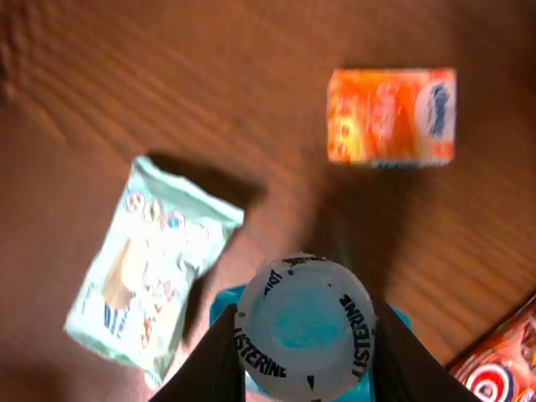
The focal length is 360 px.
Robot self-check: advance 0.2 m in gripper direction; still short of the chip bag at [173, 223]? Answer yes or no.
No

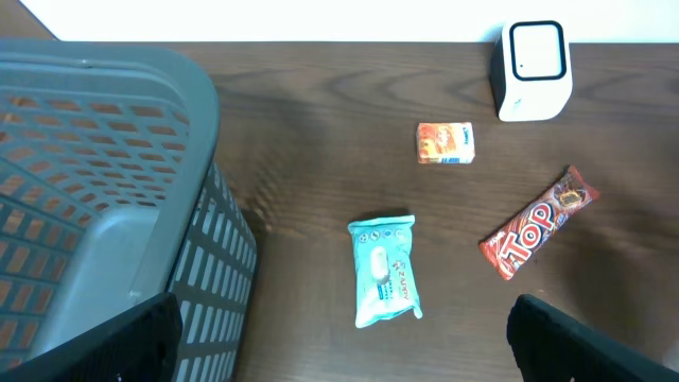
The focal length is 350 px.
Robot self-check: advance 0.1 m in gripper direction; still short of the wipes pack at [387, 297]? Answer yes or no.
Yes

